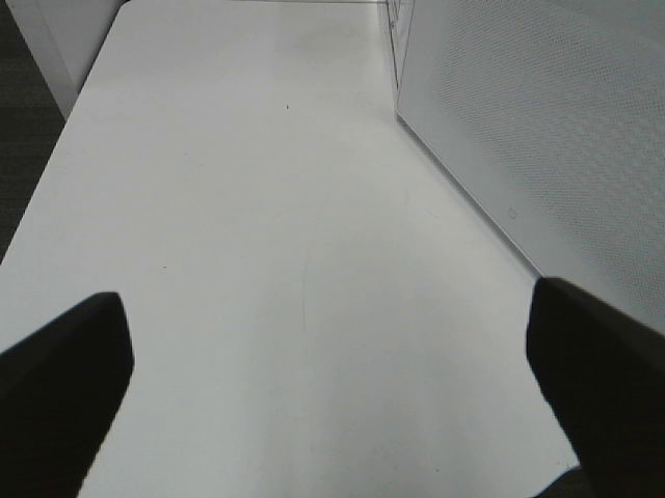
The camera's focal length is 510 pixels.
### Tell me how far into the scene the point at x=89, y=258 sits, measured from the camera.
Roughly 0.438 meters.

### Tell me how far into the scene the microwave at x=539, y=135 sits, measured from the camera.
Roughly 0.366 meters.

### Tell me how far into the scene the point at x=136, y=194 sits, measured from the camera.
Roughly 0.484 meters.

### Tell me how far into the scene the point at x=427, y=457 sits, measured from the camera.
Roughly 0.343 meters.

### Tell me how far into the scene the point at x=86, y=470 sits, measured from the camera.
Roughly 0.104 meters.

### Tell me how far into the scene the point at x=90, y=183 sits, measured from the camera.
Roughly 0.493 meters.

